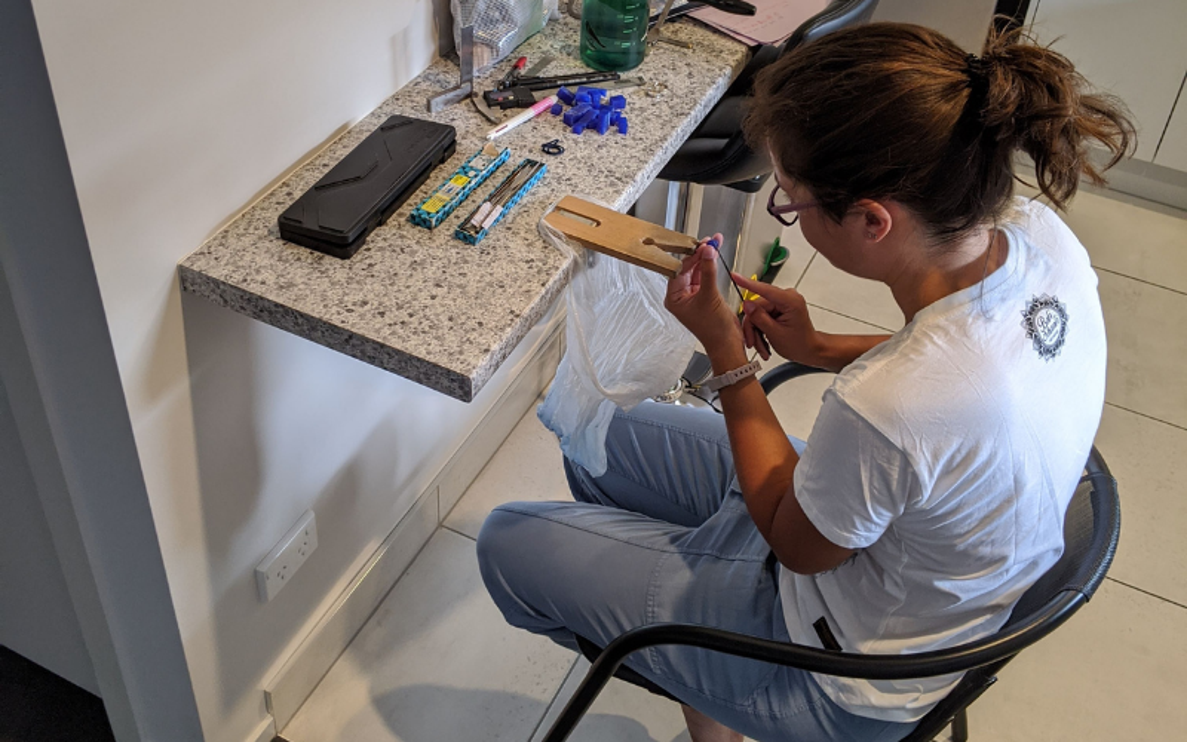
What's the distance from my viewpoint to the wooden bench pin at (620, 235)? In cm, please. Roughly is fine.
160 cm
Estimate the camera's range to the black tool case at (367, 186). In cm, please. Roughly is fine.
160 cm
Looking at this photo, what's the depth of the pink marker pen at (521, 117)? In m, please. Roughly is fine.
1.78 m
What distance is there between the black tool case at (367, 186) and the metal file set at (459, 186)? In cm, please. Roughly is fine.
10 cm
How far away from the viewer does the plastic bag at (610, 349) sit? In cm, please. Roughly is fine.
172 cm
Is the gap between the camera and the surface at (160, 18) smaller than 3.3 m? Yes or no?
Yes
